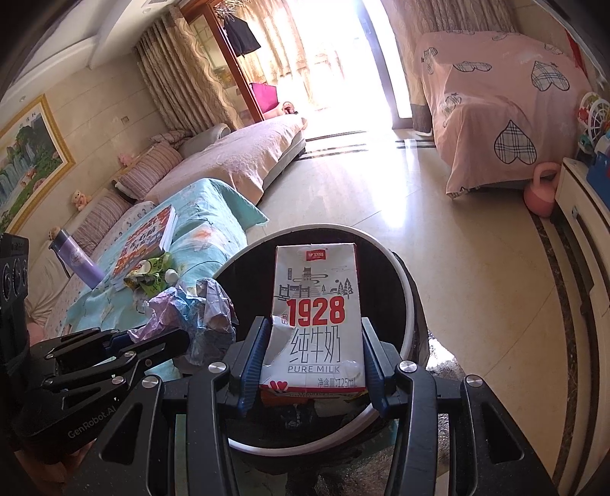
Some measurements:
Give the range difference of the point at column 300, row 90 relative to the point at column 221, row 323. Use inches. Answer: The point at column 300, row 90 sits 104.5 in further back.
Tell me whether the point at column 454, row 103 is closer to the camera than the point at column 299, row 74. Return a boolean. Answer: true
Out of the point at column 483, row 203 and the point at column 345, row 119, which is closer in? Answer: That would be the point at column 483, row 203.
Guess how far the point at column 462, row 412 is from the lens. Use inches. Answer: Looks like 2.1 in.
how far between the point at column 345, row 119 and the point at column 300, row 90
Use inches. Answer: It comes to 44.8 in.
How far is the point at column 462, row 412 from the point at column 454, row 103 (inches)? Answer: About 43.7 in, straight-line.
